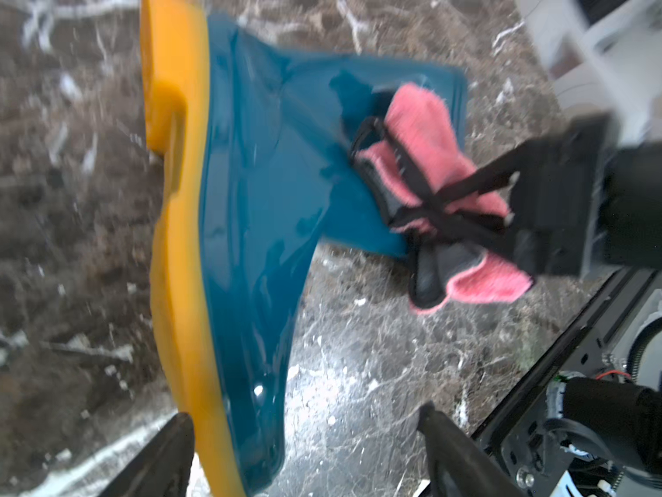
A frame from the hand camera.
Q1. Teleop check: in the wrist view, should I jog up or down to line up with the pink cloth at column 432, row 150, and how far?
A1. 61 mm up

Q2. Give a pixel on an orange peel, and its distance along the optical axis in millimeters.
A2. The camera can't see the orange peel from here.

